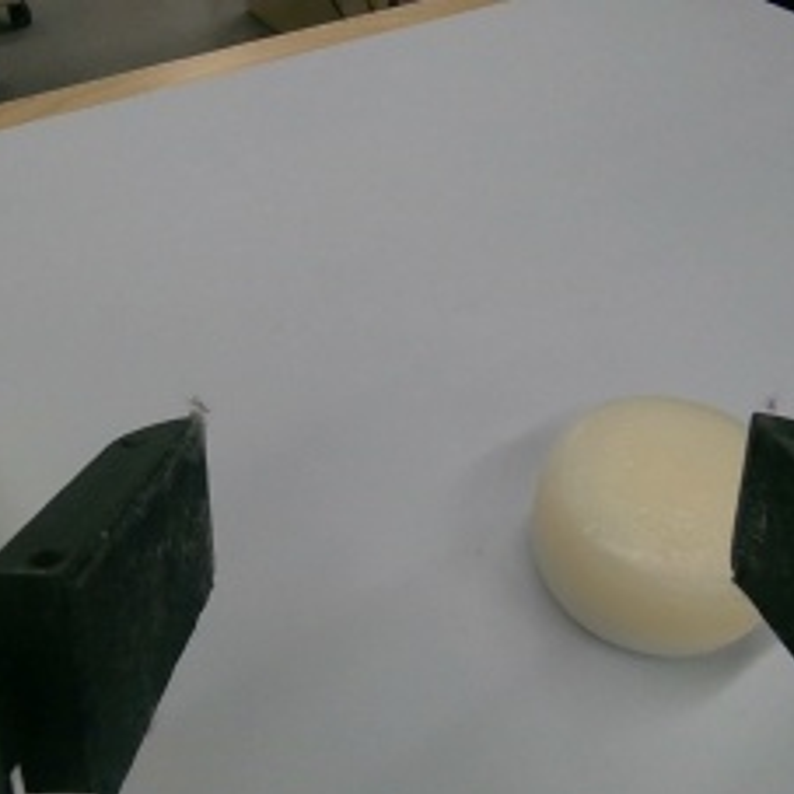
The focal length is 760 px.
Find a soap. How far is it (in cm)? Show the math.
Pixel: (638, 480)
Edge pixels: (631, 401), (650, 652)
Size in pixels = sqrt((650 - 631)^2 + (652 - 401)^2) = 252 px
Real size ≈ 6.4 cm
Distance = focal length * real size / size in pixels = 760 * 6.4 / 252 = 19.3 cm
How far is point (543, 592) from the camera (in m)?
0.20
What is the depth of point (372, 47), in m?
0.42
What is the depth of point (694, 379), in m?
0.26
